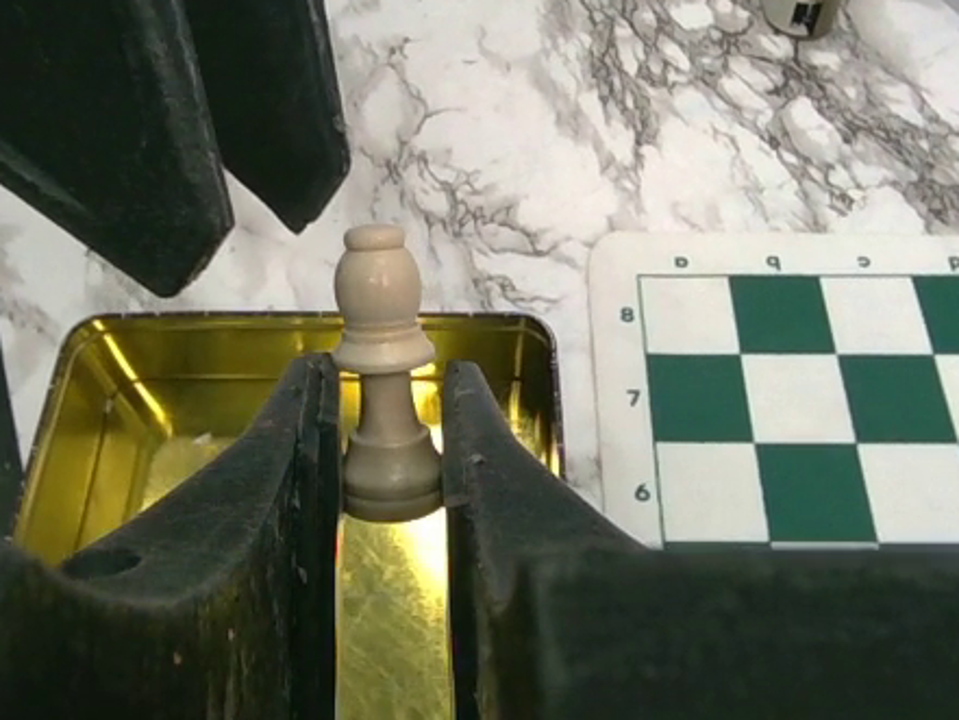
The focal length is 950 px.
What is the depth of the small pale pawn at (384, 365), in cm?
13.8
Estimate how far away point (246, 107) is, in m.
0.132
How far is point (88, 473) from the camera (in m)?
0.326
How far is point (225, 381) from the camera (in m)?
0.354
